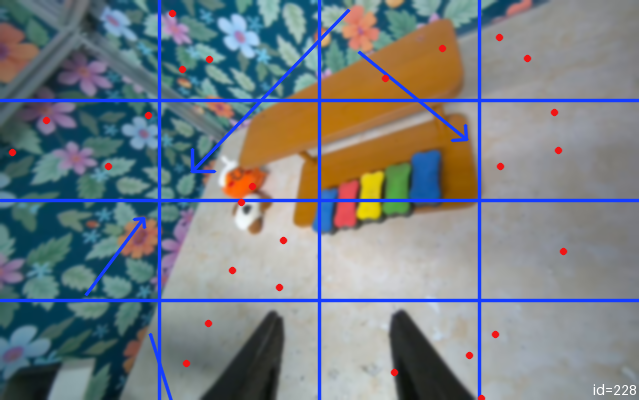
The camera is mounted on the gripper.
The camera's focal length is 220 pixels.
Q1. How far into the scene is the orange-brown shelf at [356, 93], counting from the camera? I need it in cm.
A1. 24.2 cm

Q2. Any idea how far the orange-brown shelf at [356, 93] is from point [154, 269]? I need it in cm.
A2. 74.3 cm

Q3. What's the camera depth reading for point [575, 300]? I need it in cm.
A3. 19.7 cm

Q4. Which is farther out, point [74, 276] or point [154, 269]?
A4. point [154, 269]

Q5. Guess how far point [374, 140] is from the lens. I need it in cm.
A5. 38.1 cm

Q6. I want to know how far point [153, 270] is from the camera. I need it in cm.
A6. 64.9 cm

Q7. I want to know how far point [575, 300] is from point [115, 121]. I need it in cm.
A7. 94.3 cm

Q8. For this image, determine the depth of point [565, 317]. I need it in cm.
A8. 19.7 cm

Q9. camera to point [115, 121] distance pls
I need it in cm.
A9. 61.0 cm

